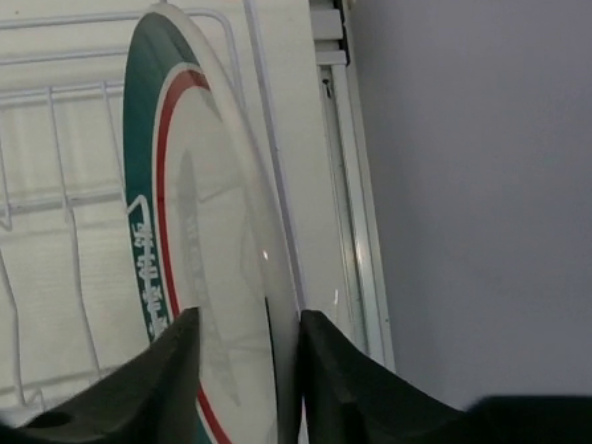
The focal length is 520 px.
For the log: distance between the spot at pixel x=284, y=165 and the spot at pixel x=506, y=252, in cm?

They're about 13.9 centimeters apart.

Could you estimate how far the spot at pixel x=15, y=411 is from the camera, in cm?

I'd estimate 27.1 centimeters.

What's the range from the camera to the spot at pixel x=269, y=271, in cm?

11.5 centimeters, roughly.

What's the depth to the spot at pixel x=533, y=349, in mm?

It's roughly 249 millimeters from the lens.

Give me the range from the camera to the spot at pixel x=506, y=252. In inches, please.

10.3 inches.

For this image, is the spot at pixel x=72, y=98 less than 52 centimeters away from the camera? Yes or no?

Yes.

